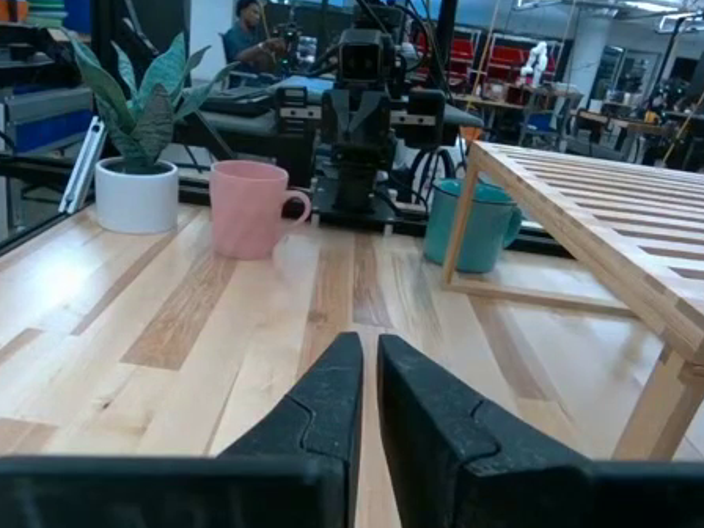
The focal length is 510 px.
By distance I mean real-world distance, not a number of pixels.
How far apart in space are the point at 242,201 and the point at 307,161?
613mm

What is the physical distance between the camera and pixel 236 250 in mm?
605

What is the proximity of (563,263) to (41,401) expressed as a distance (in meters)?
0.69

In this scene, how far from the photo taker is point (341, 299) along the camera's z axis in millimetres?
551

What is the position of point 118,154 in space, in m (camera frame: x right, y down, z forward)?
(-0.334, -0.156, 0.712)

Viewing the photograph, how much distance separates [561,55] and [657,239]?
4.38m

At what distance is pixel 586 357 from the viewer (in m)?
0.52

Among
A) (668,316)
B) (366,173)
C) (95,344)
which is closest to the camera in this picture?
(668,316)

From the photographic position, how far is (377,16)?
649 millimetres

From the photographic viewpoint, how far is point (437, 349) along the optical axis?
482 millimetres

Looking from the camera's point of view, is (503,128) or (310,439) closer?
(310,439)

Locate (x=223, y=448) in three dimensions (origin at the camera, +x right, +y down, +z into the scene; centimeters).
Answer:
(-8.3, 11.9, 32.4)

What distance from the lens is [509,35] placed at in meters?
4.04

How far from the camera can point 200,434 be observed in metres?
0.33

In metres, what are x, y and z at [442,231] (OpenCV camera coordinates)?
(0.114, -0.041, 0.665)

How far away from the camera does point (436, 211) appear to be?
668 mm

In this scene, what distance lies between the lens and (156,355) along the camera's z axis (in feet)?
1.32

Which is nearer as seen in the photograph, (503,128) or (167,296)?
(167,296)

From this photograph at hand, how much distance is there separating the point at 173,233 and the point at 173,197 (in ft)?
0.16

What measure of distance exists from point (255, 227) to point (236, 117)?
72.9cm

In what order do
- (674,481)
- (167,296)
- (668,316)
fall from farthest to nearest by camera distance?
1. (167,296)
2. (668,316)
3. (674,481)

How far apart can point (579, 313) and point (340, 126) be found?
35.0cm

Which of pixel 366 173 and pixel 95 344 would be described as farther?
pixel 366 173
